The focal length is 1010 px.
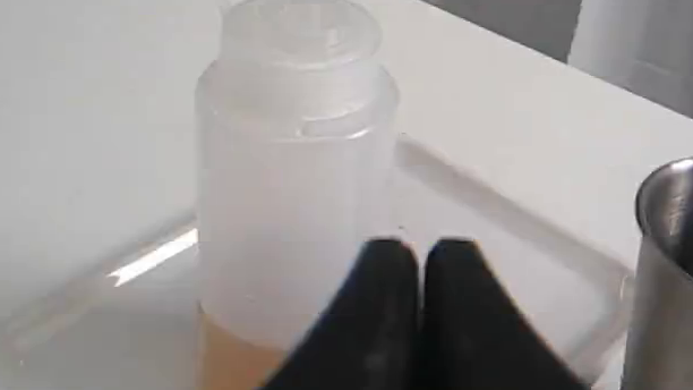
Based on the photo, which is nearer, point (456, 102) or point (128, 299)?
point (128, 299)

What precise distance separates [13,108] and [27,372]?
203 mm

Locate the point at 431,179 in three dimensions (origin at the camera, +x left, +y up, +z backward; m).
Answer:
(-0.047, 0.008, -0.563)

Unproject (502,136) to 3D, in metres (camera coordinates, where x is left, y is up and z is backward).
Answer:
(-0.094, 0.035, -0.608)

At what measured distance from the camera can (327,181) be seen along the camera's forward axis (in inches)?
13.08

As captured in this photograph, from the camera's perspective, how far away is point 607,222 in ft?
1.802

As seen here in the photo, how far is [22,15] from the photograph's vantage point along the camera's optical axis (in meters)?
0.668

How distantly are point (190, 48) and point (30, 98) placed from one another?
0.109 m

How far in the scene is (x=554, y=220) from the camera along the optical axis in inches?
21.46

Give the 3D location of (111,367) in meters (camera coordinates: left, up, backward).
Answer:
(0.096, -0.070, -0.434)

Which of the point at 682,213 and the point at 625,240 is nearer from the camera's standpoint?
the point at 682,213

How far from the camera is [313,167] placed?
32.7cm

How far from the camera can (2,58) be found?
62.3cm

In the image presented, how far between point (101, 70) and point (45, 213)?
5.49 inches

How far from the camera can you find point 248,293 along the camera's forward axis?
0.359 meters

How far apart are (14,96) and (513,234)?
0.294 meters

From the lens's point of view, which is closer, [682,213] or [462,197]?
[682,213]

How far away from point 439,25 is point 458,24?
0.016 metres

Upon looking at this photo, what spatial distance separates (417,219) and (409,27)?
0.718 feet

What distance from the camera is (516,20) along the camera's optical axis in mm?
1517

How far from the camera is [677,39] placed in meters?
1.350
